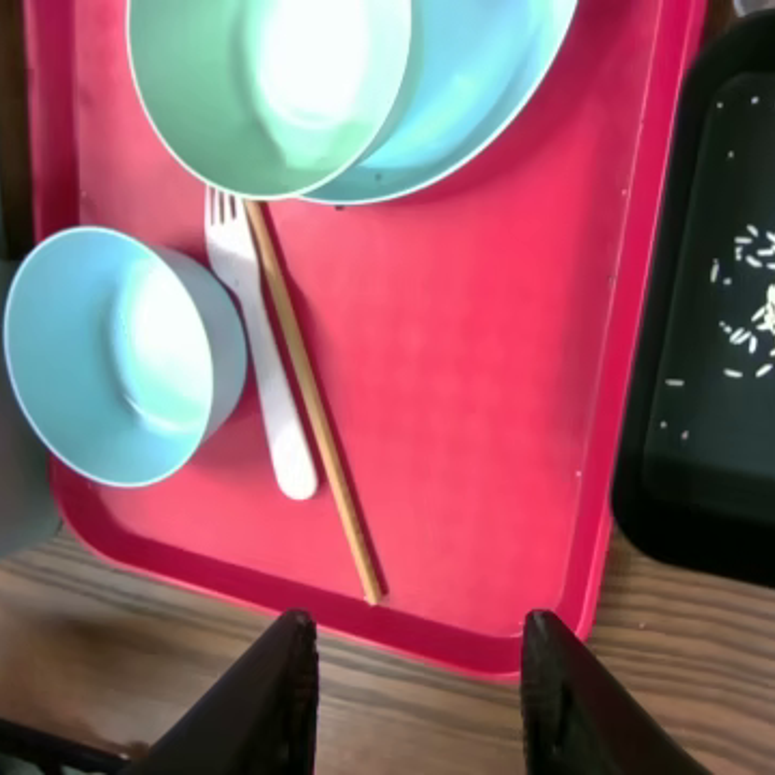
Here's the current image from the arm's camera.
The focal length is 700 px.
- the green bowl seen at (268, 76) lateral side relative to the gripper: left
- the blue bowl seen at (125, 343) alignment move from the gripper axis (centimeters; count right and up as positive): -15.3, -5.9
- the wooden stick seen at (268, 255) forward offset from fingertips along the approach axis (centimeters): 24.3
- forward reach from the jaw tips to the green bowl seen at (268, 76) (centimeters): 25.8
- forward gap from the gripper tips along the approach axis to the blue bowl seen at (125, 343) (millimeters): 266
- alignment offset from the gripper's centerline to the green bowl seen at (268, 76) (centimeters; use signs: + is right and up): -6.7, 6.8
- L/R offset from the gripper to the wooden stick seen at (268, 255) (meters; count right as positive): -0.070
